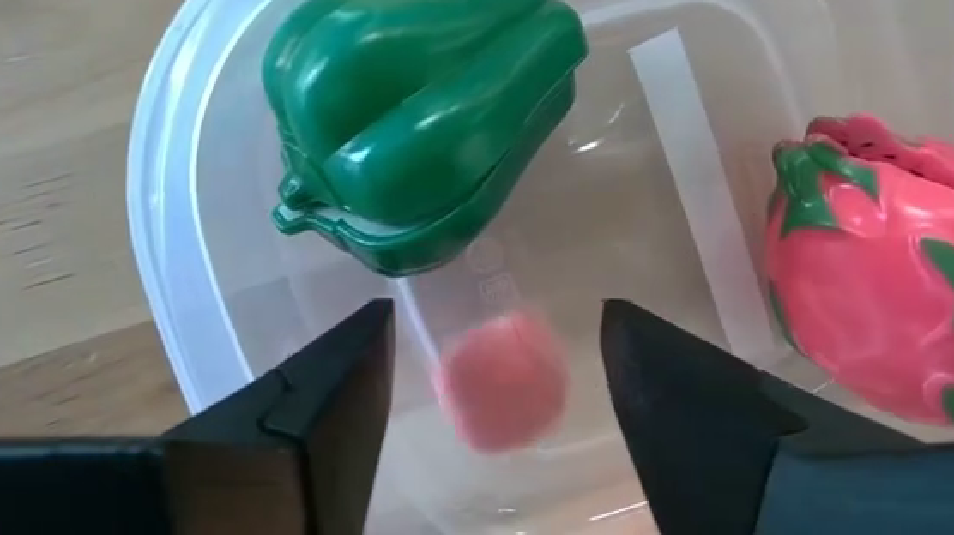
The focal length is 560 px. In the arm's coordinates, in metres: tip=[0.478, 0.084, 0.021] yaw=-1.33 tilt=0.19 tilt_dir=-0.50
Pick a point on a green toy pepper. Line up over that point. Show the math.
Green toy pepper: pixel (419, 107)
Where the gripper would land: (495, 301)
Error right in the picture ~ -0.018 m
Error up in the picture ~ 0.043 m
Picture right, in the arm's axes = (cos(yaw), sin(yaw)) = (cos(-1.33), sin(-1.33)) = (0.238, -0.971)
Picture up, in the arm's axes = (-sin(yaw), cos(yaw)) = (0.971, 0.238)
Move = error right * picture right + error up * picture up = -0.018 * (0.238, -0.971) + 0.043 * (0.971, 0.238) = (0.037, 0.028) m
Target = tip + move = (0.478, 0.084) + (0.037, 0.028) = (0.515, 0.112) m
Distance to move = sqrt(0.037**2 + 0.028**2) = 0.046 m
Lined up to begin with (within 0.02 m)? 0.046 >= 0.02, so no
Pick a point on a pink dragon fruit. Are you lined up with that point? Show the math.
Pink dragon fruit: pixel (884, 276)
Where the gripper would land: (495, 301)
Error right in the picture ~ 0.059 m
Error up in the picture ~ 0.015 m
Picture right, in the arm's axes = (cos(yaw), sin(yaw)) = (cos(-1.33), sin(-1.33)) = (0.238, -0.971)
Picture up, in the arm's axes = (-sin(yaw), cos(yaw)) = (0.971, 0.238)
Move = error right * picture right + error up * picture up = 0.059 * (0.238, -0.971) + 0.015 * (0.971, 0.238) = (0.029, -0.054) m
Target = tip + move = (0.478, 0.084) + (0.029, -0.054) = (0.507, 0.030) m
Distance to move = sqrt(0.029**2 + (-0.054)**2) = 0.061 m
Lined up (within 0.02 m)? 0.061 >= 0.02, so no
